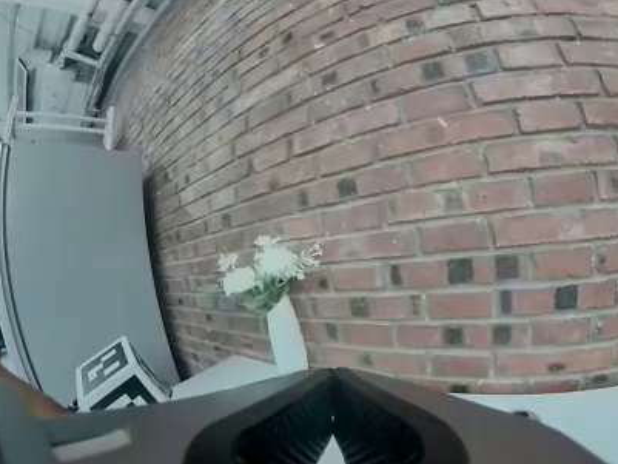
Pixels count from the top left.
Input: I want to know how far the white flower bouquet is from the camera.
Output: around 40.7cm
